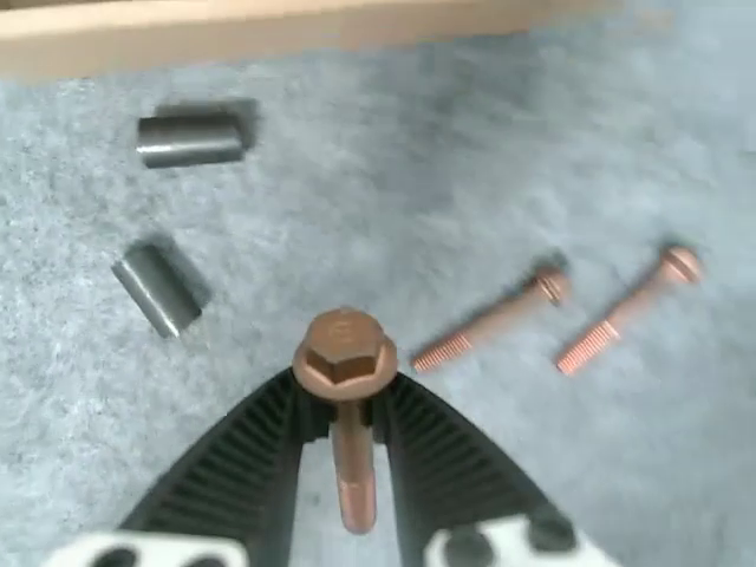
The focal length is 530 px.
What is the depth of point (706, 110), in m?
0.223
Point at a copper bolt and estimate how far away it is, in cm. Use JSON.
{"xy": [678, 265], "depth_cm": 22.7}
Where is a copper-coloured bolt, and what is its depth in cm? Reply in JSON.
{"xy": [345, 359], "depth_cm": 10.2}
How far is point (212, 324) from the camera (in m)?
0.219
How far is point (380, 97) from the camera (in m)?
0.205
